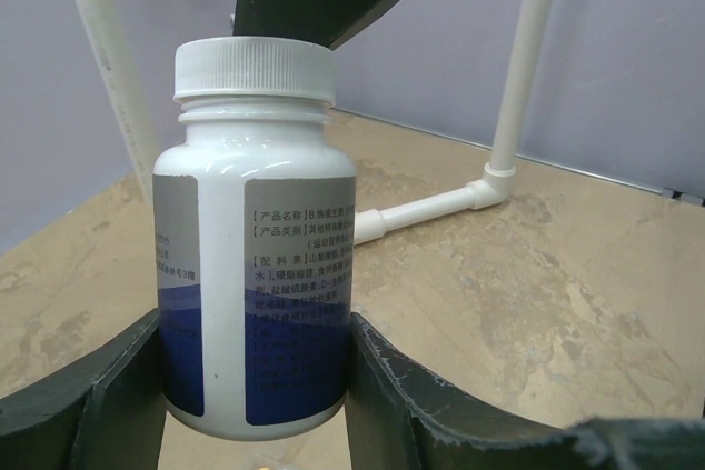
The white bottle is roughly 0.05 m across.
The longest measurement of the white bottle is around 0.09 m.
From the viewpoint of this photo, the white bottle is 0.10 m away.
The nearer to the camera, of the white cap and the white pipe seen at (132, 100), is the white cap.
